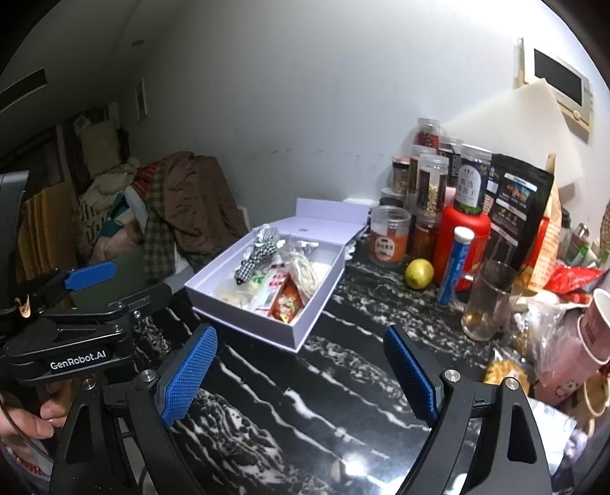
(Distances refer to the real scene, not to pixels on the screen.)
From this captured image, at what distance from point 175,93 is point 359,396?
5.401ft

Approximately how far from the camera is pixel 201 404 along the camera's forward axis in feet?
0.822

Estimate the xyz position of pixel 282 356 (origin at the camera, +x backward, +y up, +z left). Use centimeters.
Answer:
(-31.7, -13.9, 2.7)

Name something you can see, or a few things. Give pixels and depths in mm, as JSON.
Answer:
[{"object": "checked cloth", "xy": [257, 253], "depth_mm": 441}]

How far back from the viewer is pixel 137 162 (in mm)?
1855

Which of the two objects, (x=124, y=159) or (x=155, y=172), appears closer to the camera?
(x=155, y=172)

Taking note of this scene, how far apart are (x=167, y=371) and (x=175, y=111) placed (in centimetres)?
159.0

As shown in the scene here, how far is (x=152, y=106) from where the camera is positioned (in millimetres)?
1260

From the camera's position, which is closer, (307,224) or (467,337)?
(467,337)

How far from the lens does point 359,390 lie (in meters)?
0.262

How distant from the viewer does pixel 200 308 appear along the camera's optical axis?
1.296 ft

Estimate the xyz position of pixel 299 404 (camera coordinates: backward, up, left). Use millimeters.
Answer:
(-254, -180, 2)

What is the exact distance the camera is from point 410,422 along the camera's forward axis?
21.1 cm

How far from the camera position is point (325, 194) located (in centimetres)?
77.5

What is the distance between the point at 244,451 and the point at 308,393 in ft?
0.369

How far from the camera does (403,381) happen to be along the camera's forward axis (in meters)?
0.086

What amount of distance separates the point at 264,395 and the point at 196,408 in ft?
0.314

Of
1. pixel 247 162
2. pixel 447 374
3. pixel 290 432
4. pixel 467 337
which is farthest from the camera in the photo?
pixel 247 162
